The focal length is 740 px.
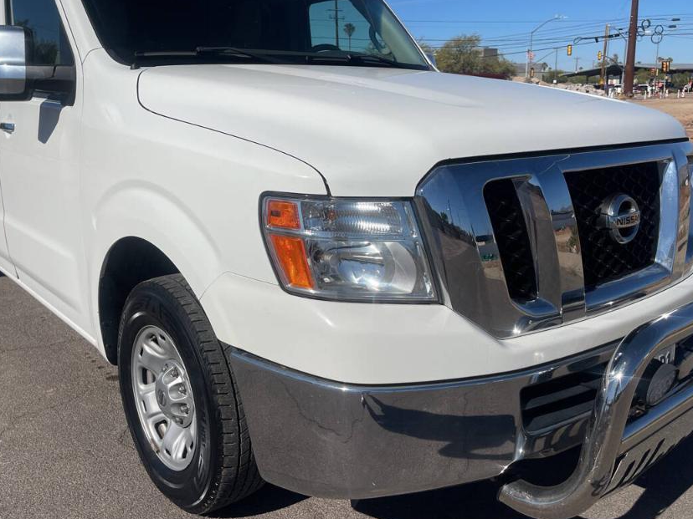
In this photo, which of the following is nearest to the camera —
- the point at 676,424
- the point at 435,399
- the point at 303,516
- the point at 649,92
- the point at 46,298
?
the point at 435,399

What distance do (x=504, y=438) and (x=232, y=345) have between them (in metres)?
0.80

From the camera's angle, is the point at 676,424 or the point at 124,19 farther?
the point at 124,19

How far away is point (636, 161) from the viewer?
2.45 metres

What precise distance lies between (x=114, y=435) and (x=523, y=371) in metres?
2.00

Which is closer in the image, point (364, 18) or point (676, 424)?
point (676, 424)

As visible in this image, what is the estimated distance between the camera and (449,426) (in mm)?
1972

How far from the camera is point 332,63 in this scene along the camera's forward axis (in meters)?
3.37

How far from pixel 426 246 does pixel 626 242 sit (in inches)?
32.8

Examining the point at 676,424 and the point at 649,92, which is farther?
the point at 649,92

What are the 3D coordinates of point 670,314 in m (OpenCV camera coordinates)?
(0.96, 0.16, 2.23)

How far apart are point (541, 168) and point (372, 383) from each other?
797 millimetres

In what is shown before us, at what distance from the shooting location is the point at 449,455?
2005 mm

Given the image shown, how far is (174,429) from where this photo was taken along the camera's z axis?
2.68 meters

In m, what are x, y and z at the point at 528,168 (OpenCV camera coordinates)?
(0.52, -0.26, 2.11)

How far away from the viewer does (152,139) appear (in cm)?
245

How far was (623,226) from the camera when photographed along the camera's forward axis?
234 centimetres

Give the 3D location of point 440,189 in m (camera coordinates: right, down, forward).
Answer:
(0.25, -0.19, 1.95)

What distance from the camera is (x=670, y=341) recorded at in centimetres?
213

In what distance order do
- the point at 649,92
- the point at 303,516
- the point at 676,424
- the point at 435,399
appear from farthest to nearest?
the point at 649,92 > the point at 303,516 > the point at 676,424 > the point at 435,399

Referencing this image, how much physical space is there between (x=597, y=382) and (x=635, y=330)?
0.19m

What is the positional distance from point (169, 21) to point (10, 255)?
1654 mm

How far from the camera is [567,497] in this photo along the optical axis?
2.07 m
